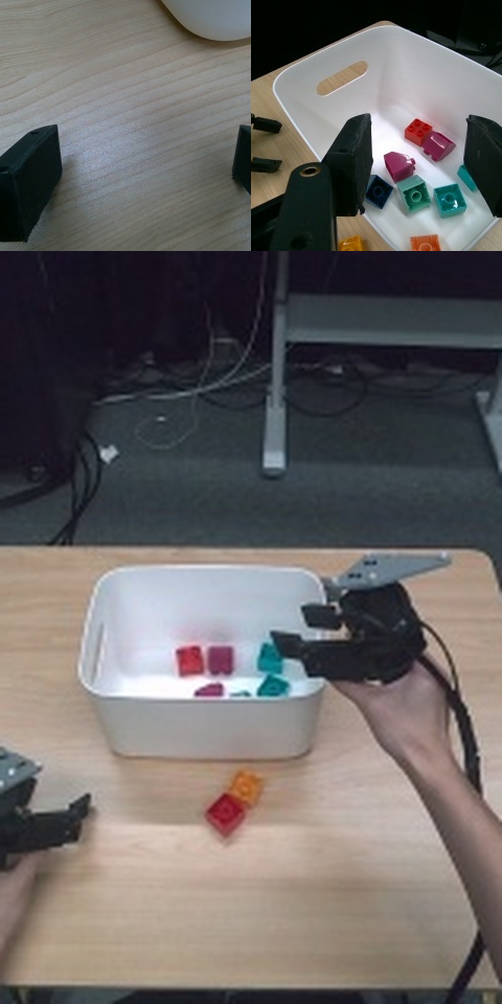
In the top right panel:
The width of the red block @ 417,130 is 1.3 in.
Between the dark blue block @ 378,190 and the red block @ 417,130, the lens is nearest to the dark blue block.
The red block @ 417,130 and the dark blue block @ 378,190 are 4.2 in apart.
